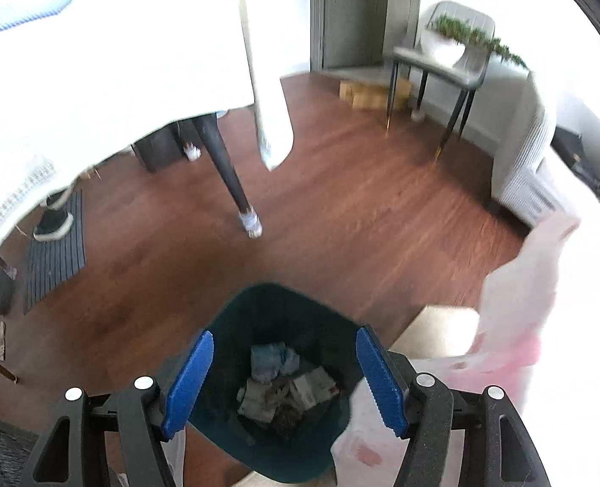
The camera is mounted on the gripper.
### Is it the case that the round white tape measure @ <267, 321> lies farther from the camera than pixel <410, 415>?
I don't see a round white tape measure.

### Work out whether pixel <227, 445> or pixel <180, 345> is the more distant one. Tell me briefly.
My answer is pixel <180, 345>.

